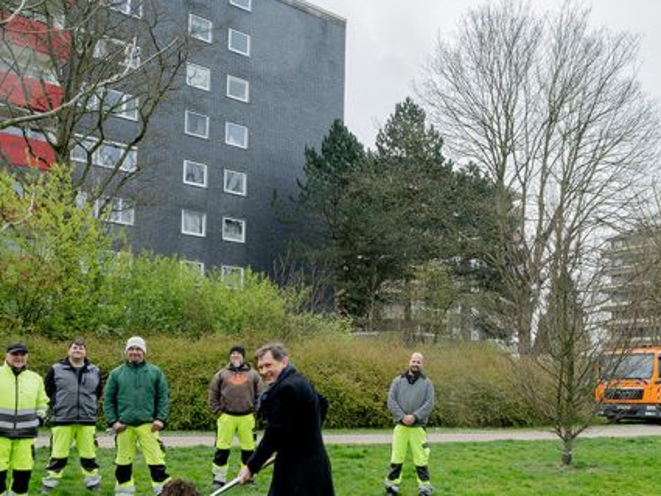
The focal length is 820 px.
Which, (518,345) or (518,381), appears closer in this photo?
(518,381)

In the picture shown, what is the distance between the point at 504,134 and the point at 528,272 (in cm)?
598

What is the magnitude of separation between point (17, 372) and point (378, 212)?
98.9 feet

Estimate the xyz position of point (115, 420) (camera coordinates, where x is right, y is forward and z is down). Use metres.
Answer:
(-2.60, 9.60, 2.09)

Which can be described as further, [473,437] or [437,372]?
[437,372]

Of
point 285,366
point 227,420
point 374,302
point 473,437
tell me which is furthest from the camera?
point 374,302

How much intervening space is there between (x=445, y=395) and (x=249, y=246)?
19616mm

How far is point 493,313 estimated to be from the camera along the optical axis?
3437 cm

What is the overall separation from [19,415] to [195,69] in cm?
3349

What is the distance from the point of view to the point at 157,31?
36140 mm

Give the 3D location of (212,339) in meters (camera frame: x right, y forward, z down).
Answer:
(-3.08, 20.95, 2.39)

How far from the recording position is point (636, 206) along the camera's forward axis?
112 feet

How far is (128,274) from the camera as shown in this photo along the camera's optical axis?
2196cm

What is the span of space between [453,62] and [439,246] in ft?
26.0

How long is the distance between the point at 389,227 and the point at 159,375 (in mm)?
28317

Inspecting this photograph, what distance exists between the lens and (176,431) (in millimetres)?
18080

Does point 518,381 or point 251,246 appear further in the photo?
point 251,246

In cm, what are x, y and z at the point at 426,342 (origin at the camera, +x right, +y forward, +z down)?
(366, 3159, 366)

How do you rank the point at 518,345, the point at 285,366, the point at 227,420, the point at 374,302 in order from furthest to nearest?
1. the point at 374,302
2. the point at 518,345
3. the point at 227,420
4. the point at 285,366

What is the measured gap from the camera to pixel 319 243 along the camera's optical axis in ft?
129

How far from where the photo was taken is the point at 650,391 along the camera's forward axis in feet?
87.8

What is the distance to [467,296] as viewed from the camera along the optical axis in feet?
118

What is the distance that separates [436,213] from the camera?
3583 centimetres
